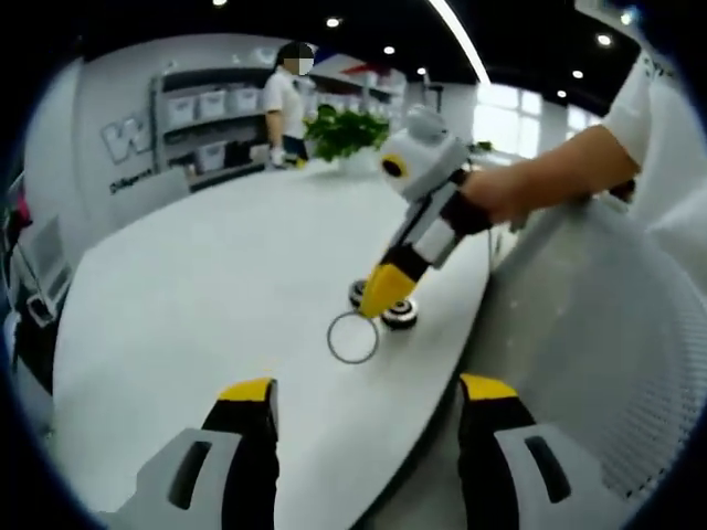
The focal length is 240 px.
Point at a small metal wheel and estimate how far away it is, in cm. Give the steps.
Position in the image: (401, 317)
Endpoints: (388, 326), (417, 305)
Apparent size = sqrt((417 - 388)^2 + (326 - 305)^2) = 36 px
Physical size ≈ 4.0 cm
Depth = focal length * physical size / apparent size = 240 * 4.0 / 36 = 26.7 cm
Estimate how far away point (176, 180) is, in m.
0.888
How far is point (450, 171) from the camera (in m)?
0.178
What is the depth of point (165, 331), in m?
0.224
